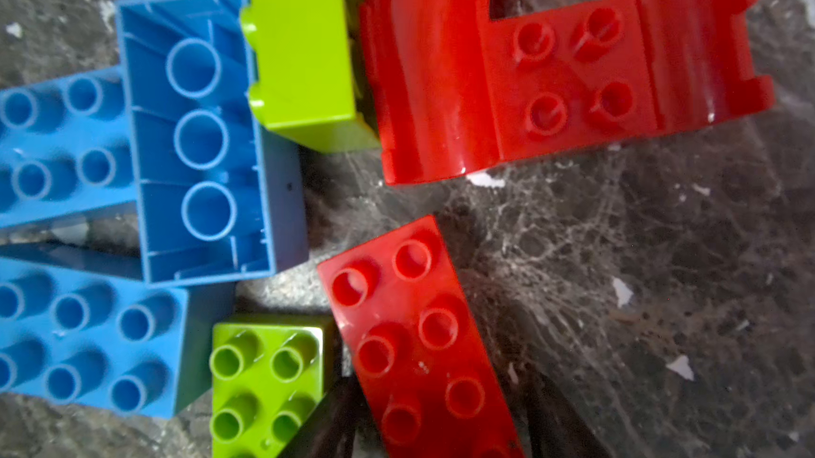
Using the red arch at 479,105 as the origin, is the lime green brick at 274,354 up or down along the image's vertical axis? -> Down.
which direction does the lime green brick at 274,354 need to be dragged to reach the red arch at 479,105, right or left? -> Right.
